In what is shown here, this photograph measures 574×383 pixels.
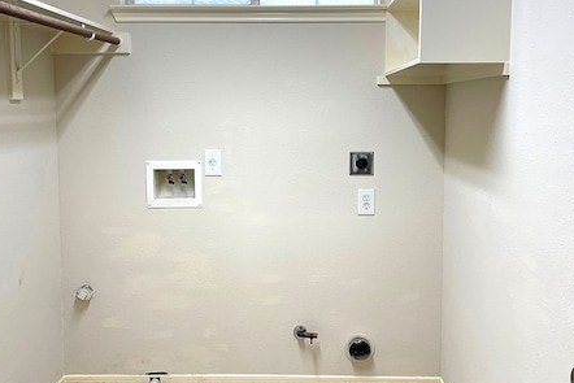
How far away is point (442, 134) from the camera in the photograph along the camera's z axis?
235 cm

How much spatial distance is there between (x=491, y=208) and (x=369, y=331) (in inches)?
40.2

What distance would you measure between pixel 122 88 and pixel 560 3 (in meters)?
1.83

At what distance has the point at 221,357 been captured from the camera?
256cm

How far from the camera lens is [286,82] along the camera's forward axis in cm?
235

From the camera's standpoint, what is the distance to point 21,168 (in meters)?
2.11

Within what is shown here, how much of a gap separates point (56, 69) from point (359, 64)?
138 cm

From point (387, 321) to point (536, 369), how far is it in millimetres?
1121

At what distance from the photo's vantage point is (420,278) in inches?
96.8

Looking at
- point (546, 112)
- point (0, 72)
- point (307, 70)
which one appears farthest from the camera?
point (307, 70)

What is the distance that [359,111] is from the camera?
236cm

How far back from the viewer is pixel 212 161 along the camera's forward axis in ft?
7.90

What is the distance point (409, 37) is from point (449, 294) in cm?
117

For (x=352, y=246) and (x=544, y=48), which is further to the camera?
(x=352, y=246)

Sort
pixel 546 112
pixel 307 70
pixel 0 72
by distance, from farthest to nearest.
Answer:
pixel 307 70 → pixel 0 72 → pixel 546 112

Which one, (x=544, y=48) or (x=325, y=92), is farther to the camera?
(x=325, y=92)

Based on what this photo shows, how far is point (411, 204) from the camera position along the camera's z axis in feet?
7.91

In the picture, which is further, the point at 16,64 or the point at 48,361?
the point at 48,361

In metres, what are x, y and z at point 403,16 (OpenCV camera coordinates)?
(0.52, -0.79, 2.27)

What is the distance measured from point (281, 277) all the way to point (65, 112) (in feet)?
4.15

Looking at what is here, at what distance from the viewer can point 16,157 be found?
2062 millimetres

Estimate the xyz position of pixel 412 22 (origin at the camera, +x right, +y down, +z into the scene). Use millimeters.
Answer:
(564, -759, 2275)

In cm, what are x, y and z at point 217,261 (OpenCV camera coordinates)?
(-33, 33, 249)
